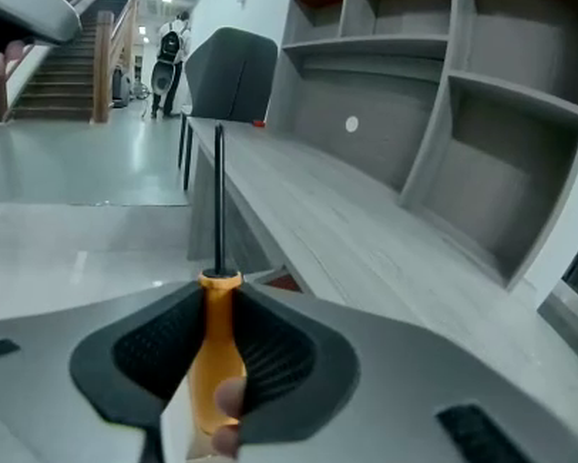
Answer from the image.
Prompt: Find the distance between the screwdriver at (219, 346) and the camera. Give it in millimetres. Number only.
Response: 112

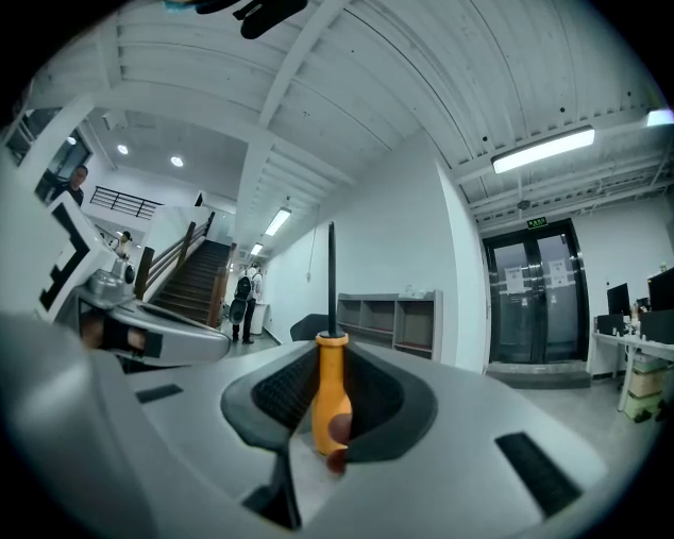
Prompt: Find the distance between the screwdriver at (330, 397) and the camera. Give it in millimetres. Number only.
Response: 98

